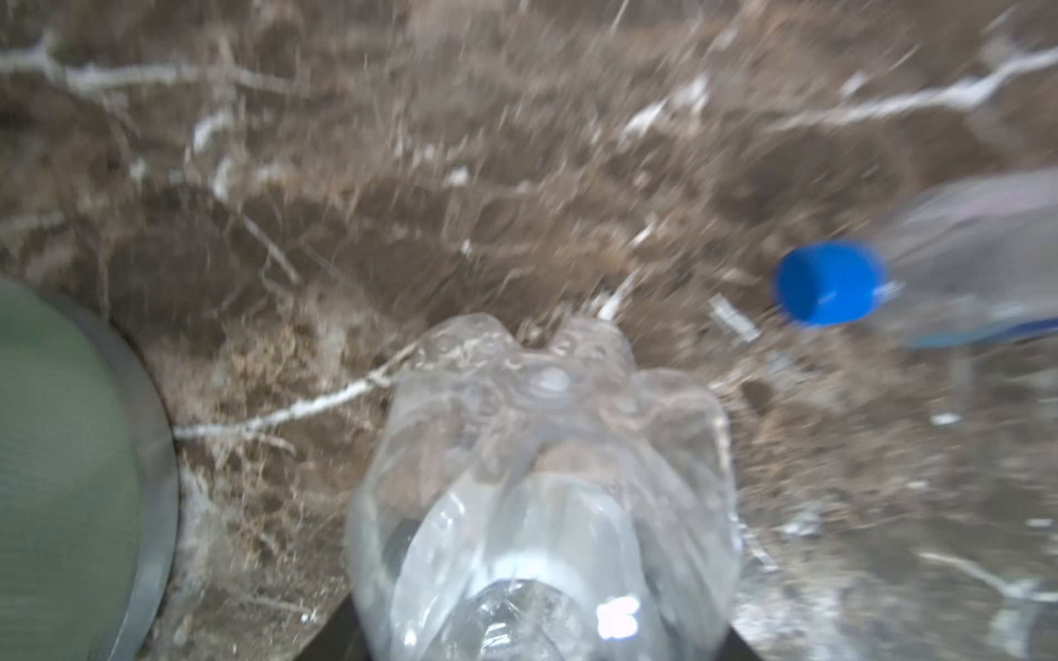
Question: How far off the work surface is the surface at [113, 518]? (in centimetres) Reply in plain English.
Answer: Its height is 2.7 cm.

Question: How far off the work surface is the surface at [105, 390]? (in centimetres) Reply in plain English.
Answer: Its height is 2.2 cm.

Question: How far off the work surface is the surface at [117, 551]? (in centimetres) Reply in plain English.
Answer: It's 2.4 cm up.

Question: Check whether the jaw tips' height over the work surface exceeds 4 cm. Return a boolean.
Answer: True.

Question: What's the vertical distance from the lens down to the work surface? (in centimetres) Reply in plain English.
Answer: It's 17.4 cm up.

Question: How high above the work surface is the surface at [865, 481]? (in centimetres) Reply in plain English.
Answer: Its height is 0.0 cm.

